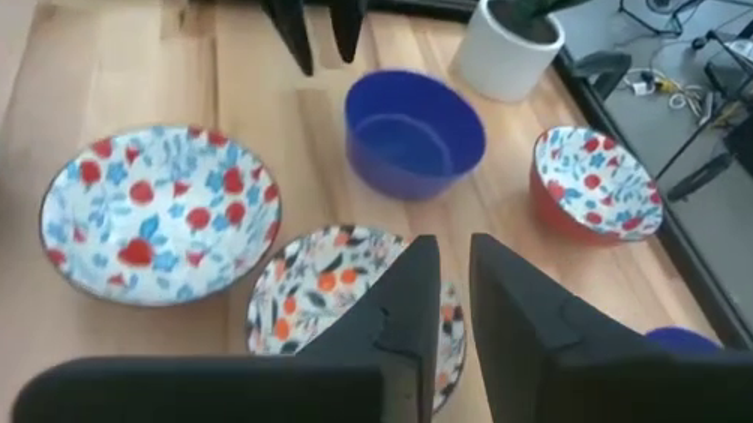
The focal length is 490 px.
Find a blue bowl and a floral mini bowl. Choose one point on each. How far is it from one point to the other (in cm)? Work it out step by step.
Blue bowl: pixel (417, 132), depth ~ 44.5 cm
Floral mini bowl: pixel (161, 221), depth ~ 30.7 cm
Gap in the image plane ~ 17.8 cm
Depth gap = 44.5 - 30.7 = 13.8 cm
Total distance = sqrt(gap in the image plane**2 + depth gap**2) = sqrt(17.8**2 + 13.8**2) = 22.5 cm
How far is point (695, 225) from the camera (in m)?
1.857
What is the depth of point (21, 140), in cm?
32.3
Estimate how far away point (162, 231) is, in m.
0.305
